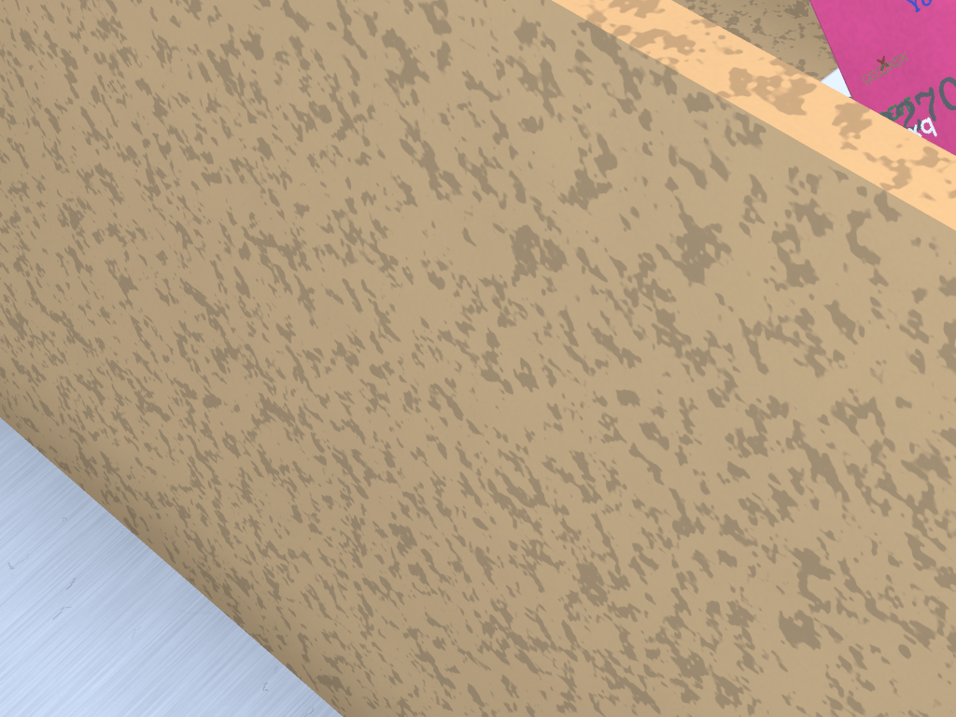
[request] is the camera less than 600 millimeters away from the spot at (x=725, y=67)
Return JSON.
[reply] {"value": true}
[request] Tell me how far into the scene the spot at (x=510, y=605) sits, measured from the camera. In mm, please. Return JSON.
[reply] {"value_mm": 379}
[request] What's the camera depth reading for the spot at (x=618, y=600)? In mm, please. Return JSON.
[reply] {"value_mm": 349}
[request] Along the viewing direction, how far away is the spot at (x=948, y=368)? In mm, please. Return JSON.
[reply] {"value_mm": 257}
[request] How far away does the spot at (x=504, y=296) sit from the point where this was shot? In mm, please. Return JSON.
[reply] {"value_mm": 325}
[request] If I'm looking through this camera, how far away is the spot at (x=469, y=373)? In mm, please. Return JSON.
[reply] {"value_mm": 346}
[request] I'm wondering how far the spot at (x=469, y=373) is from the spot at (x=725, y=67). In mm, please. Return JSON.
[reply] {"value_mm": 94}
